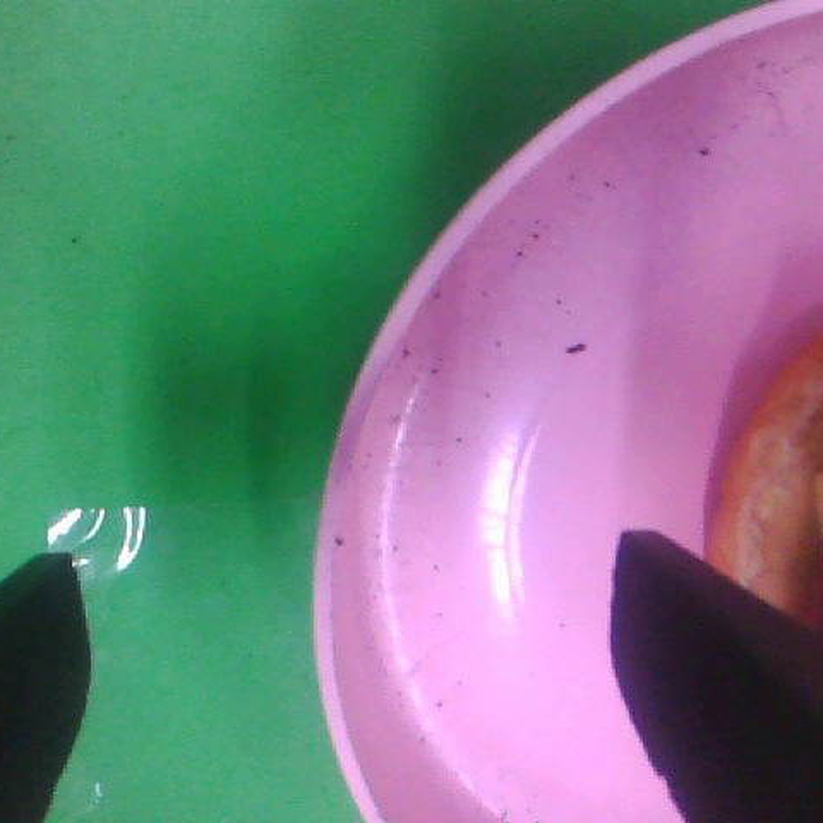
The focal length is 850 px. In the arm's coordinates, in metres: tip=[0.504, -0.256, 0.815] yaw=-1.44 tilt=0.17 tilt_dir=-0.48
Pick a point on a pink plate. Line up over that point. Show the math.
Pink plate: pixel (520, 431)
Going straight down, the gripper lands at: (302, 476)
Gap right in the image: about 0.043 m
Gap up in the image: about 0.011 m
Image right, in the arm's axes = (cos(yaw), sin(yaw)) = (cos(-1.44), sin(-1.44)) = (0.130, -0.991)
Image up, in the arm's axes = (-sin(yaw), cos(yaw)) = (0.991, 0.130)
Move = gap right * image right + gap up * image up = 0.043 * (0.130, -0.991) + 0.011 * (0.991, 0.130) = (0.016, -0.041) m
Goal = tip + move = (0.504, -0.256) + (0.016, -0.041) = (0.520, -0.297) m
Distance to move = sqrt(0.016^2 + (-0.041)^2) = 0.044 m
Lined up already (within 0.02 m)? 0.044 >= 0.02, so no
